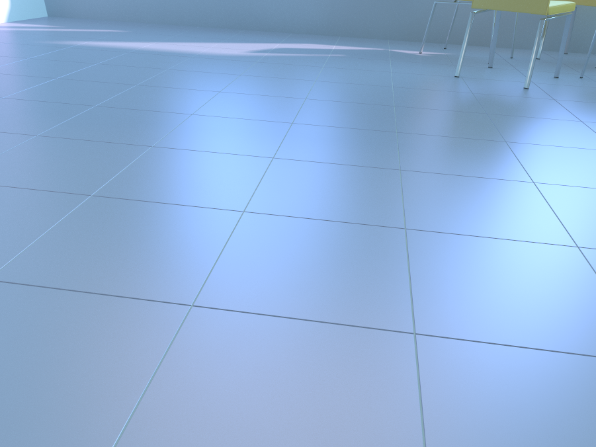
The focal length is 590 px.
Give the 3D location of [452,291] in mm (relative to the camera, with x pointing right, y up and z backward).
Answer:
(270, -118, -1031)

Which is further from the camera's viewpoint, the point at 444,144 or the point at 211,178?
the point at 444,144

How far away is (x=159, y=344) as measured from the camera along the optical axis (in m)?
0.84

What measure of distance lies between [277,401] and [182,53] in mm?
2771

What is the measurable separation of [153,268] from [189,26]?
373 centimetres

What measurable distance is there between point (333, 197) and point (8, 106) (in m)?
1.27

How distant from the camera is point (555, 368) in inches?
33.5

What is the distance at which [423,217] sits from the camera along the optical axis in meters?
1.32

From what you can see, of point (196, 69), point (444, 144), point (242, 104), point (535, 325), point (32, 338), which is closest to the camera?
point (32, 338)

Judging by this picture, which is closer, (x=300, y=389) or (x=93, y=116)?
(x=300, y=389)

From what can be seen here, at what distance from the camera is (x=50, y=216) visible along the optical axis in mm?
1211

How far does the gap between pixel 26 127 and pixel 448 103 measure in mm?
1593

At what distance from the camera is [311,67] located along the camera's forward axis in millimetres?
3009

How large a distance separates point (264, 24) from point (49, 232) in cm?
350

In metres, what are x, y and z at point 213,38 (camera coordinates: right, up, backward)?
(-0.56, 1.23, -3.85)

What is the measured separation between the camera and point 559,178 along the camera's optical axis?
1.62 metres

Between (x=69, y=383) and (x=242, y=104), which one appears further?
(x=242, y=104)

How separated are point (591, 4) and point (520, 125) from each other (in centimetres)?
184

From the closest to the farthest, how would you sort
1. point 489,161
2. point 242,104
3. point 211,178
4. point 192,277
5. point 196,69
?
point 192,277, point 211,178, point 489,161, point 242,104, point 196,69

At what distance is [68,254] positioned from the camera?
1.07 meters

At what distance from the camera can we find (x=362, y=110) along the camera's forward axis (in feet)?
7.26

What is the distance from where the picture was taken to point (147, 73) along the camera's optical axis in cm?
264

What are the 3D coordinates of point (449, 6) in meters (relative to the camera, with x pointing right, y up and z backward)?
(1.06, 1.51, -4.09)
